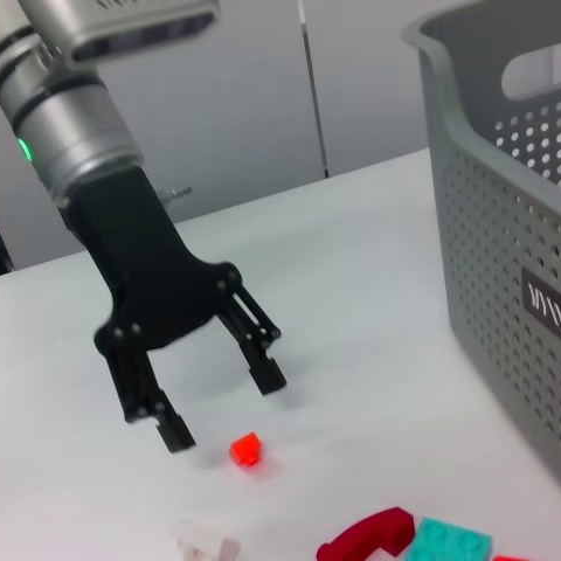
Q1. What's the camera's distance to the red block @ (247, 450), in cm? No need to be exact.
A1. around 40 cm

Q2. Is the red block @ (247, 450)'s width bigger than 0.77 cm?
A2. yes

